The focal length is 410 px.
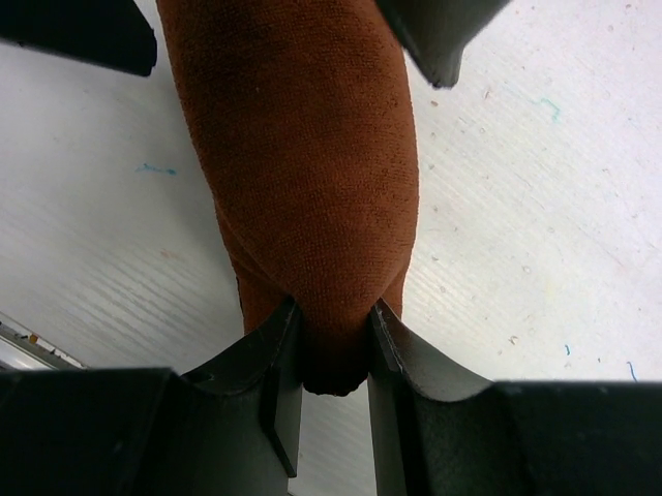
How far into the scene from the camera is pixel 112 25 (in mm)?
111

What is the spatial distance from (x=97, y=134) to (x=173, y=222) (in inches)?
1.89

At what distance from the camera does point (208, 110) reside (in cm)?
12.4

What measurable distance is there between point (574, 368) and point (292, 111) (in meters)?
0.188

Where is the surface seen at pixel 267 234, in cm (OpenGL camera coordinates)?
(-2.2, 0.6, -12.3)

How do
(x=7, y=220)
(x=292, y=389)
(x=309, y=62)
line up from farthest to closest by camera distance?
(x=7, y=220)
(x=309, y=62)
(x=292, y=389)

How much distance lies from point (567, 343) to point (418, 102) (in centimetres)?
14.3

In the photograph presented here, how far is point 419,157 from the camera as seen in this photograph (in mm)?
196

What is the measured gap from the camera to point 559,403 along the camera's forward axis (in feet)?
0.107

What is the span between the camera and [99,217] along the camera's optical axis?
0.168 meters

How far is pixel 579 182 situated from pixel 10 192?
26.4cm

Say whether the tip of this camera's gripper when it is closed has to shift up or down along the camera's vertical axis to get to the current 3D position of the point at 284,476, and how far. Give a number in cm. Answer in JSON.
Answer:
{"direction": "down", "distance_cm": 3.3}

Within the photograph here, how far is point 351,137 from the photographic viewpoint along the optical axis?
0.125 metres

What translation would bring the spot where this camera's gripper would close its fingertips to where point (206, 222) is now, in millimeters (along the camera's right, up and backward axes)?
(-56, 32, -26)

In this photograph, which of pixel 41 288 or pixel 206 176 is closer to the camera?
pixel 206 176

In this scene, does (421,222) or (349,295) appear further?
(421,222)

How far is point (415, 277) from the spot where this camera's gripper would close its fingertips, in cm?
5.7

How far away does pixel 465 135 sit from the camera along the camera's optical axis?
20.1 cm

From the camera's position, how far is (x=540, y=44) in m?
0.212

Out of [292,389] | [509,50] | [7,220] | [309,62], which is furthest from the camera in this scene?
[509,50]

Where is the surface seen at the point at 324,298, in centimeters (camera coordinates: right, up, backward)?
(-0.4, -1.3, -11.8)

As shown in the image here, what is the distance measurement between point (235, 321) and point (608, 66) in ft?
0.777

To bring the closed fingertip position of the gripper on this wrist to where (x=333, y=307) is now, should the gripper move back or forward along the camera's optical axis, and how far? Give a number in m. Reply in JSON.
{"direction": "back", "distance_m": 0.032}

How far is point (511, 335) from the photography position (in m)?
0.200

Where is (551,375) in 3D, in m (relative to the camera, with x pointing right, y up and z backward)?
(0.107, -0.061, -0.203)

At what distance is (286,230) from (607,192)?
0.612 ft
